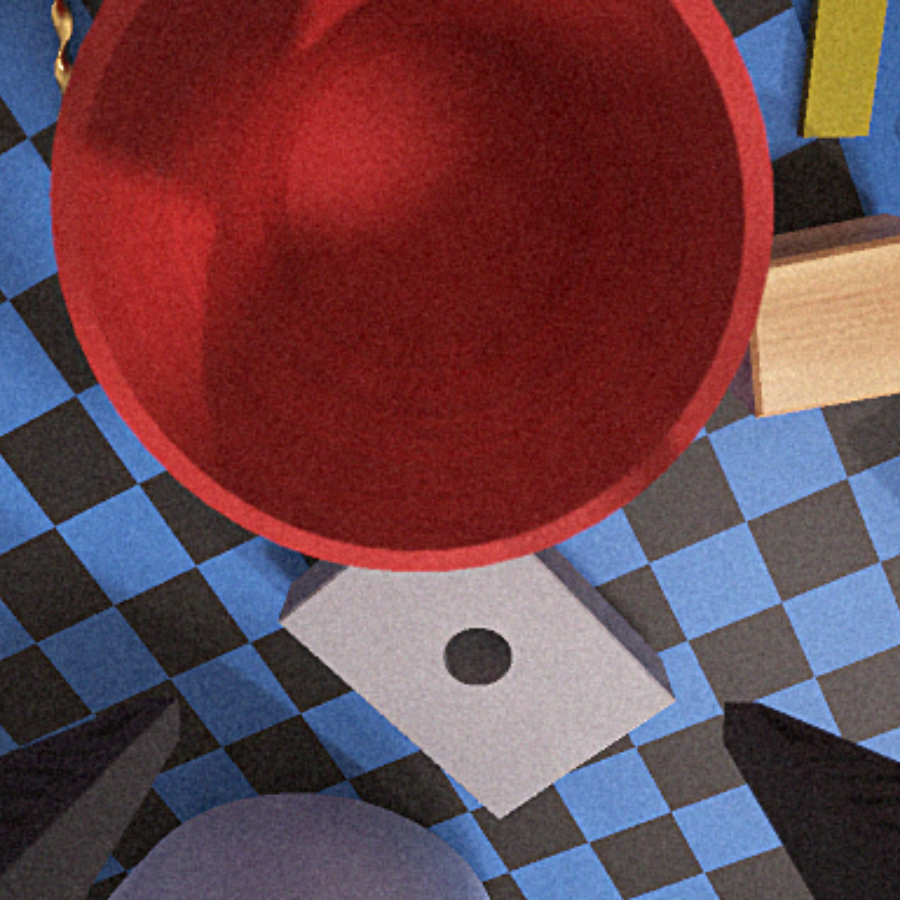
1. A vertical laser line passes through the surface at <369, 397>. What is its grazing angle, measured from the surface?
16 deg
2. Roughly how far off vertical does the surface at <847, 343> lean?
90 deg
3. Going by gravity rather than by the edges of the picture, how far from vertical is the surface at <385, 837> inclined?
15 deg
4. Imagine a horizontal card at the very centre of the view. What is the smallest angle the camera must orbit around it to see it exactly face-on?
22 deg
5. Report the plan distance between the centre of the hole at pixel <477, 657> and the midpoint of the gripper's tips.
16mm
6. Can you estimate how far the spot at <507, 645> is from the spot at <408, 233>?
79mm
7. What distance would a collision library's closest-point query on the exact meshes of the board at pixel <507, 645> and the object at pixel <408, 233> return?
12mm
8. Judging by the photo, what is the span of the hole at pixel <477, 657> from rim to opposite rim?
13mm
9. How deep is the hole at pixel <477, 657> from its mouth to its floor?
12mm
